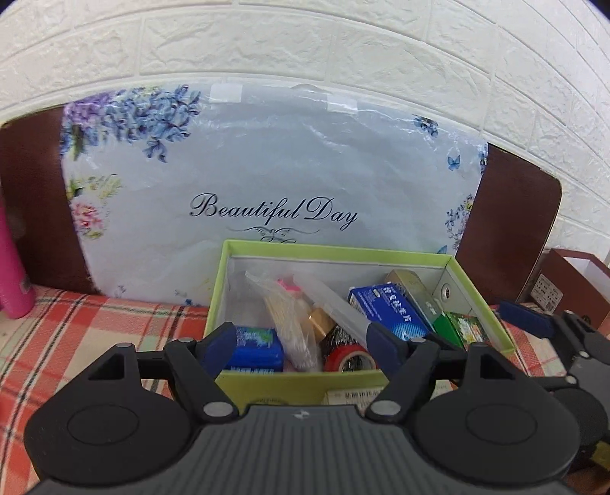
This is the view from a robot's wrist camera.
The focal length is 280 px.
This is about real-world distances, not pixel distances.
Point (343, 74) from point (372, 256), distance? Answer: ~20.0 centimeters
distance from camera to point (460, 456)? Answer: ~3.9 centimeters
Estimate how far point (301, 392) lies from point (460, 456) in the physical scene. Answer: ~16.0 centimeters
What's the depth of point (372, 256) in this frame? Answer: ~31.5 centimeters
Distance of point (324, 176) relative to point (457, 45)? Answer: ~22.7 centimeters
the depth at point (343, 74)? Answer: ~23.4 centimeters
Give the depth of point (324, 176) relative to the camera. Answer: ~26.8 centimeters
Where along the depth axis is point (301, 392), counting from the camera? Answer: ~18.6 centimeters
